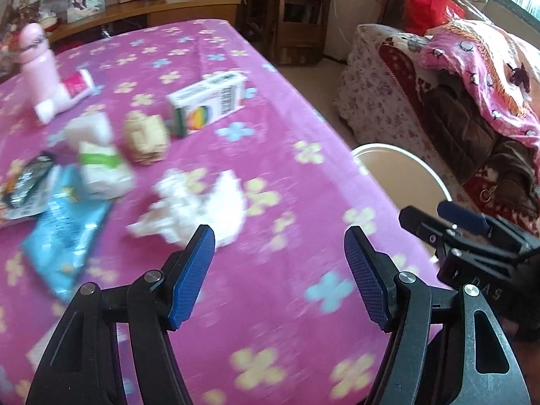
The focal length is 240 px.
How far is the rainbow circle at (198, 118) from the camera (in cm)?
29.0
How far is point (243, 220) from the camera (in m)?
0.220
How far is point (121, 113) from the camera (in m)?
0.288
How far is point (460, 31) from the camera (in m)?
0.495
